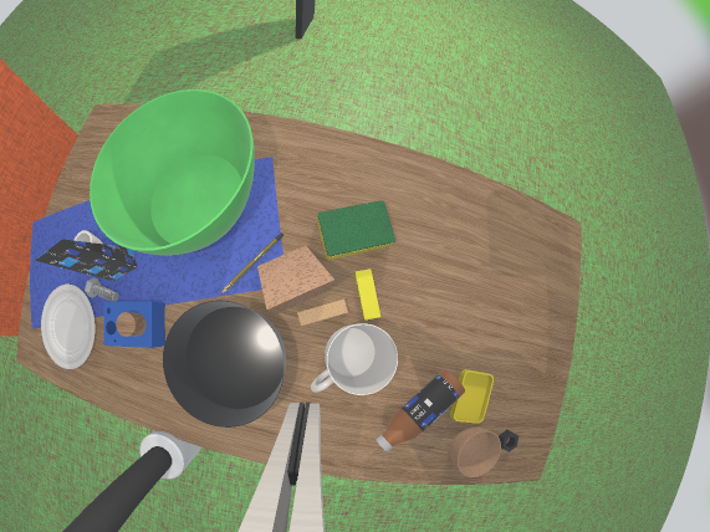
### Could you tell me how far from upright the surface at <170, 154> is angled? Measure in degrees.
about 22 deg

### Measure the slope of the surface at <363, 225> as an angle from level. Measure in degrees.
about 0 deg

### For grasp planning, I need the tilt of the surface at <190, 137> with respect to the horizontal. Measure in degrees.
about 71 deg

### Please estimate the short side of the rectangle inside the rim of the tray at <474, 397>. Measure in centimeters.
about 6.2 centimeters

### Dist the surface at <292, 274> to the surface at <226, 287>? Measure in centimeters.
about 13.6 centimeters

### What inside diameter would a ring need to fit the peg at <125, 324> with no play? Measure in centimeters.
about 3.6 centimeters

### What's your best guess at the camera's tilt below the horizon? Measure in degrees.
about 76 deg

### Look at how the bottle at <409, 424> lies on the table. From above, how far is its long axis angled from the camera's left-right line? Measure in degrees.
about 40 deg

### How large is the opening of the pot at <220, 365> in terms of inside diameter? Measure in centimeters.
about 17.4 centimeters

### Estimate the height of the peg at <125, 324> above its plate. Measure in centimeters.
about 3.6 centimeters

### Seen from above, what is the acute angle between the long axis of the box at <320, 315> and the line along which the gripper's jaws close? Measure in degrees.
about 15 deg

